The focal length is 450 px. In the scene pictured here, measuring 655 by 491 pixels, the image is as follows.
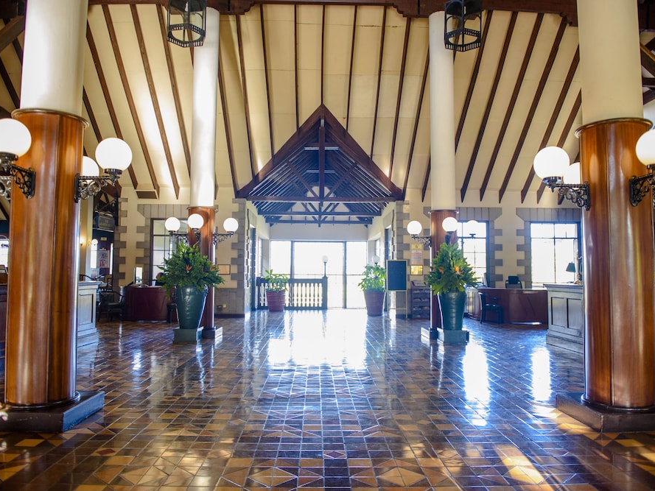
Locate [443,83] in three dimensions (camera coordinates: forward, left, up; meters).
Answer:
(7.62, -1.96, 2.75)

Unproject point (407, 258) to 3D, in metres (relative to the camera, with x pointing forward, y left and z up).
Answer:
(11.21, -1.98, -0.33)

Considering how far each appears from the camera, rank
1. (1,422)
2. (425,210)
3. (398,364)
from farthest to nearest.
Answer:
(425,210), (398,364), (1,422)

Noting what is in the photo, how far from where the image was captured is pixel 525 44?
8.41 metres

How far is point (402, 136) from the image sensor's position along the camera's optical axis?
10106 millimetres

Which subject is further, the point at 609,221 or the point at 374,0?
the point at 374,0

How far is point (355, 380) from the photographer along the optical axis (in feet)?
15.2

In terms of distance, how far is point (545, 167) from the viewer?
3484 mm

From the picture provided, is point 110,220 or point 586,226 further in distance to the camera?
point 110,220

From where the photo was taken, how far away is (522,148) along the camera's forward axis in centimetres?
1018

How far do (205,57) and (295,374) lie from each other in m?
5.57

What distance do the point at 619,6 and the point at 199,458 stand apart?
442cm

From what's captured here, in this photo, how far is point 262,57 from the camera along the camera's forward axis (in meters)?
8.82

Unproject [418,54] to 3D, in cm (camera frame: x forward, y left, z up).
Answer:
(873, -176, 373)

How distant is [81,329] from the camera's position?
6.62 meters

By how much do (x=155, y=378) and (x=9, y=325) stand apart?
1721 millimetres

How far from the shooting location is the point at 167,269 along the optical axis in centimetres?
683

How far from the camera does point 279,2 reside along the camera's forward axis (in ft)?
25.8

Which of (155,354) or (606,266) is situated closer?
(606,266)

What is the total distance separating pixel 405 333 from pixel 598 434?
527cm

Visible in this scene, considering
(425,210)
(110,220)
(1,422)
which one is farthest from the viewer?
(110,220)

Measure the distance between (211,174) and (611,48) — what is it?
5830 millimetres

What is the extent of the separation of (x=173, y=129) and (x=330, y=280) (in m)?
9.83
